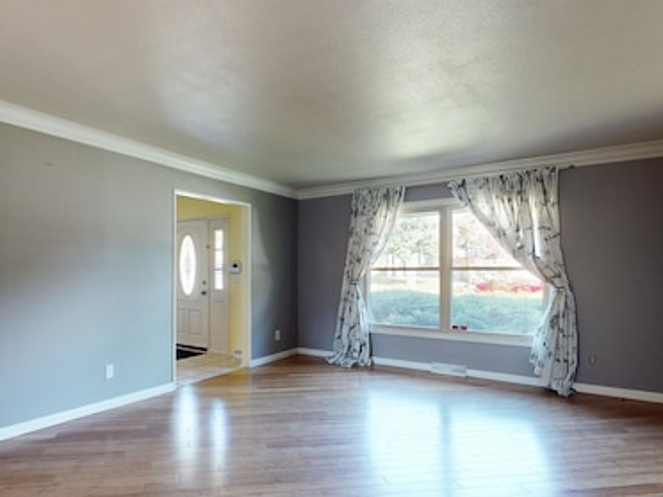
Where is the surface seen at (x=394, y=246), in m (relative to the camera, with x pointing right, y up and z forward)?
(0.76, 0.01, 6.13)

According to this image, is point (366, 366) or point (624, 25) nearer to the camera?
point (624, 25)

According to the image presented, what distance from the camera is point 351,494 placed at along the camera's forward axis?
2.55m

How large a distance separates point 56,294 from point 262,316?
9.86 ft

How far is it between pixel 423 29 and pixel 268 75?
0.92 meters

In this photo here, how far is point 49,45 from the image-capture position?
223cm

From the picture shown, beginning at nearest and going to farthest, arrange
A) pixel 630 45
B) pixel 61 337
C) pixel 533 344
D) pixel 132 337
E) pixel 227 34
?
1. pixel 227 34
2. pixel 630 45
3. pixel 61 337
4. pixel 132 337
5. pixel 533 344

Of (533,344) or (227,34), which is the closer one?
(227,34)

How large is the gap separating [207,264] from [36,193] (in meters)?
3.43

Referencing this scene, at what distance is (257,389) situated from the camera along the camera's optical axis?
15.2ft

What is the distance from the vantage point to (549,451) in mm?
3399

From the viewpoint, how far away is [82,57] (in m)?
2.38

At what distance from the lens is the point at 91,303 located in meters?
3.62

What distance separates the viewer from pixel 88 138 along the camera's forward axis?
360 cm

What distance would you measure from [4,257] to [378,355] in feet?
15.0

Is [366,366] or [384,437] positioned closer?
[384,437]

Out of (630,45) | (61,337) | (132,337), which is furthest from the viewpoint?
(132,337)

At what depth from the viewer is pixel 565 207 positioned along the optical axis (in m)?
5.23

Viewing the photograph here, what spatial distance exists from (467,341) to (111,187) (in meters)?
4.35

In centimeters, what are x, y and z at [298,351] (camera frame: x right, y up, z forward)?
(-55, -157, 663)

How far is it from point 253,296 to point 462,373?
107 inches

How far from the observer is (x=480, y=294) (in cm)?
560

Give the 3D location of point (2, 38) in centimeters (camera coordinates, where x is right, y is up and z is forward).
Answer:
(-173, 111, 213)
